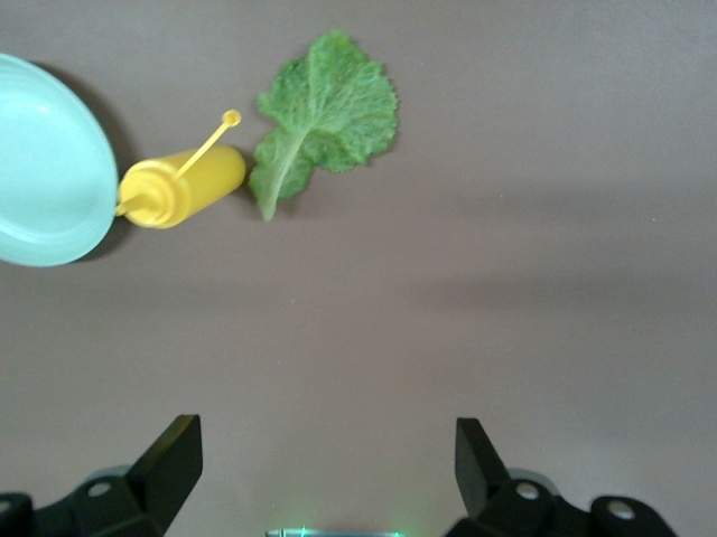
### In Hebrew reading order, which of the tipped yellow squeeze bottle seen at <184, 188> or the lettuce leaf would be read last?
The tipped yellow squeeze bottle

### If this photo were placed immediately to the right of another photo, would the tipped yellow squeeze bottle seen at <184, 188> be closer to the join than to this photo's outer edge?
Yes

